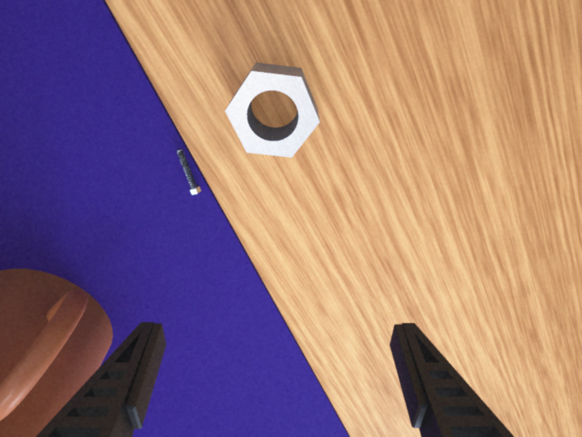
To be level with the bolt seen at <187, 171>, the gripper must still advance 8.6cm.
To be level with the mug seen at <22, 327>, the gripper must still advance 5.4cm.
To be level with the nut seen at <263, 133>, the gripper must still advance 8.0cm.
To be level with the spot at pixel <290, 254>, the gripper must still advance 8.9cm.
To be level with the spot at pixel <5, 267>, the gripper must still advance 9.2cm.
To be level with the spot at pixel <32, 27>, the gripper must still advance 9.3cm.
